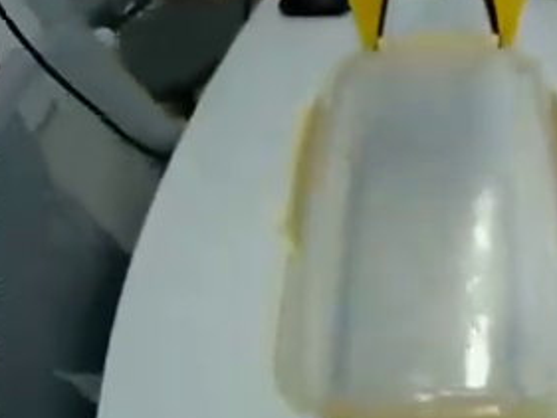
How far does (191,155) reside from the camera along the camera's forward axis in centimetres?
37.1

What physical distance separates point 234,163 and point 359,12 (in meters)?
0.180

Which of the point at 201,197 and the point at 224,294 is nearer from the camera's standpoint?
the point at 224,294

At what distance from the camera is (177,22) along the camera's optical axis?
114.4 cm

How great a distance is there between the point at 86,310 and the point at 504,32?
38.9 centimetres

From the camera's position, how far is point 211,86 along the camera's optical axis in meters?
0.429

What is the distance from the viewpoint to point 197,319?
27.4 centimetres

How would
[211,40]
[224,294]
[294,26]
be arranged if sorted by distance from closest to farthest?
[224,294], [294,26], [211,40]

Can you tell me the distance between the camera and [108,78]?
34.1 centimetres

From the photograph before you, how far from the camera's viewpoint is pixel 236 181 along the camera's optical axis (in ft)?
1.100

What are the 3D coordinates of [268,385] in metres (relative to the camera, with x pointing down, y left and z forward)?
(0.102, 0.011, 0.235)

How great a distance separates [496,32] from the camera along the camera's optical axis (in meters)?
0.181

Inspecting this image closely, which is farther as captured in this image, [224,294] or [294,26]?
[294,26]

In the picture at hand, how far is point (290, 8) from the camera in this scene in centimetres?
47.7

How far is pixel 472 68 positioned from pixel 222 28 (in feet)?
3.162

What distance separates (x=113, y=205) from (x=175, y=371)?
162 mm

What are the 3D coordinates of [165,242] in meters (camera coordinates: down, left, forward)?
(0.024, 0.090, 0.321)

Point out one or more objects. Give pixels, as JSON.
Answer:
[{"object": "clear container", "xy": [439, 262]}]
